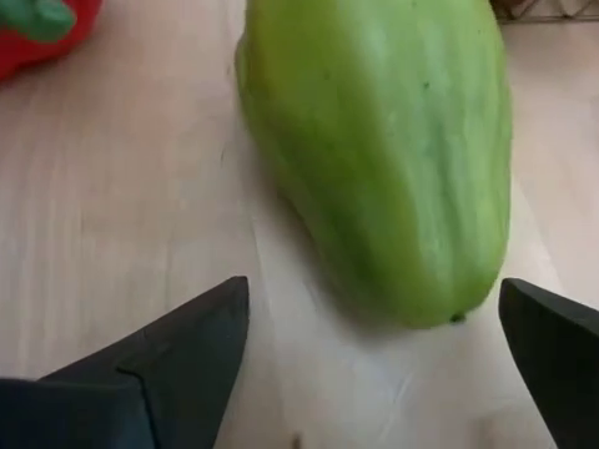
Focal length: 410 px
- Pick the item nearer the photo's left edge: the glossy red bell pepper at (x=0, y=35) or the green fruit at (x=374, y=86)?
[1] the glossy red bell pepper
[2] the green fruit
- 1
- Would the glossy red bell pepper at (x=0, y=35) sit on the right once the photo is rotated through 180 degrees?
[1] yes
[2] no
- 1
